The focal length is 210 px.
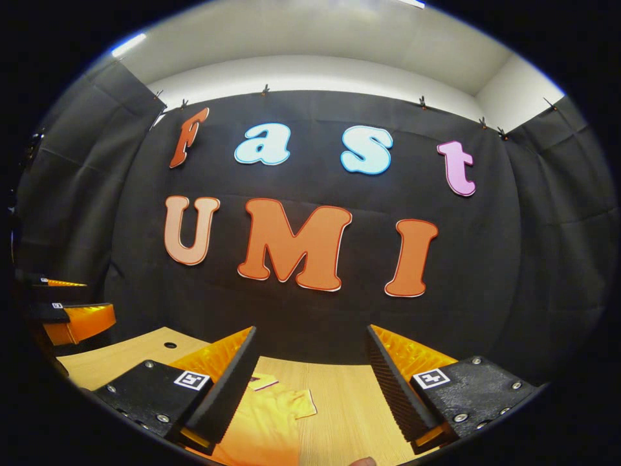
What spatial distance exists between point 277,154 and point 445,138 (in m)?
0.689

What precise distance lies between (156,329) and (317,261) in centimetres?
82.5

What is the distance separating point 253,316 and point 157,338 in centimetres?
45.2

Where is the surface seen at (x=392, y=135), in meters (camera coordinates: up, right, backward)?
(0.416, 0.309, -0.655)

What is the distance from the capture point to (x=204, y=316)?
679 mm

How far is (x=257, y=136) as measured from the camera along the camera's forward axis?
2.315 ft

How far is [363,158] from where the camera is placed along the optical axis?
65.7cm

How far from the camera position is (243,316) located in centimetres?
67.0

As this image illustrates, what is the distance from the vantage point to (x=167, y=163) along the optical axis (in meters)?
0.712

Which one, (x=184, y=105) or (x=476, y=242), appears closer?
(x=476, y=242)

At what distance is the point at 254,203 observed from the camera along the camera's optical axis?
0.668 meters

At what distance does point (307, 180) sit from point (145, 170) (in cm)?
71.4

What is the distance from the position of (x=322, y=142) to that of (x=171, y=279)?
0.846m

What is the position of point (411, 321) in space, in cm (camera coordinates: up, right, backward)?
(-36.0, 36.6, -62.4)

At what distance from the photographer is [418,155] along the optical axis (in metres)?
0.642

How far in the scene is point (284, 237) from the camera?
2.148 ft

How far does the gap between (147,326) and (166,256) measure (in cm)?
41.0

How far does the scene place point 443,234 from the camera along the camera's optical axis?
0.620 m

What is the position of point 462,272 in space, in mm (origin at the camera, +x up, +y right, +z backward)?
(-164, 570, -609)
